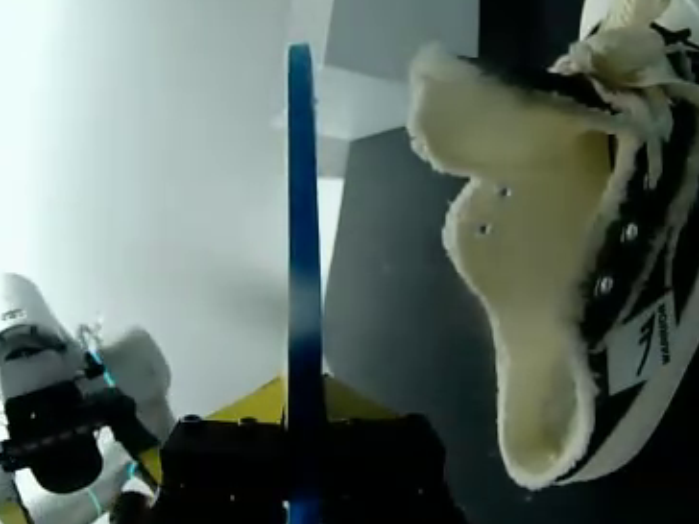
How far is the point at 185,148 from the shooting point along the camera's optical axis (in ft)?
4.397

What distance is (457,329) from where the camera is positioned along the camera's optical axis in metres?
0.333

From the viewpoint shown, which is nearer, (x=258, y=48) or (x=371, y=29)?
(x=371, y=29)

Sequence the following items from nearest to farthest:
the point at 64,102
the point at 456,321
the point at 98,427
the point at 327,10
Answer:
the point at 98,427, the point at 456,321, the point at 327,10, the point at 64,102

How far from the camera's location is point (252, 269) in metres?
1.507

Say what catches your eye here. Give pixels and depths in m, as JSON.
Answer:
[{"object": "insole", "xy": [300, 262], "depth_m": 0.101}, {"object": "cream-lined shoe", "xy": [592, 242], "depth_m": 0.103}]

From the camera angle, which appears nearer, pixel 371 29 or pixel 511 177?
pixel 511 177

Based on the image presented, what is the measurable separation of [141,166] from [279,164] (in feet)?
1.696

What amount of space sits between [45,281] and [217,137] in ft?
2.968

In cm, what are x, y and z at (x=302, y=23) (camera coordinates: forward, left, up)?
(61.6, 7.4, 41.3)

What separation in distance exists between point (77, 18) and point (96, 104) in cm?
39.4

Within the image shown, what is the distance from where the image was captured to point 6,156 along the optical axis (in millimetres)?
1128

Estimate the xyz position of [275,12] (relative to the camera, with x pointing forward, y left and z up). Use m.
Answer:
(1.310, 0.261, 0.942)

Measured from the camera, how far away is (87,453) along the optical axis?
0.823ft

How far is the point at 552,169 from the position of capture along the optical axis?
0.490 ft

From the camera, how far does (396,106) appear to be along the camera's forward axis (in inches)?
15.33

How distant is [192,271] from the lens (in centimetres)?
144.0

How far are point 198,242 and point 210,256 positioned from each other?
0.218 ft
